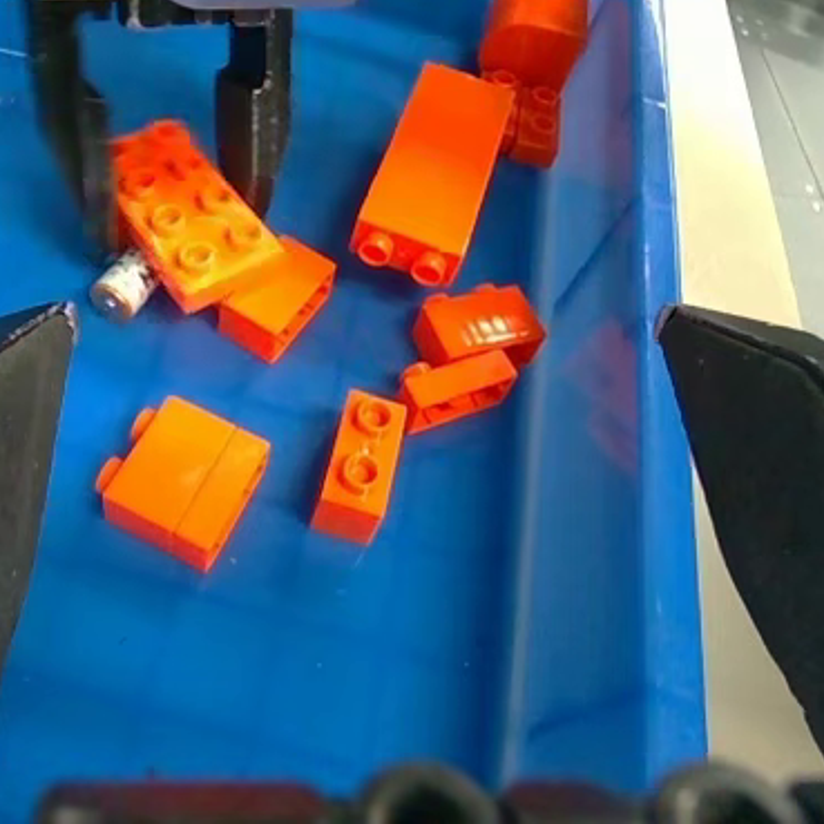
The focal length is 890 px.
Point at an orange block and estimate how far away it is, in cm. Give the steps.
Position in the image: (427, 188)
Opposite edges: (385, 156), (483, 193)
Span in pixels = √((483 - 385)² + (193 - 156)²) = 105 px
True span ≈ 2.9 cm
Depth = focal length × true span / span in pixels = 890 × 2.9 / 105 = 24.6 cm
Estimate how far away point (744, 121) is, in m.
0.320
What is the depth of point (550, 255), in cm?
24.9
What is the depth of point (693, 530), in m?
0.147
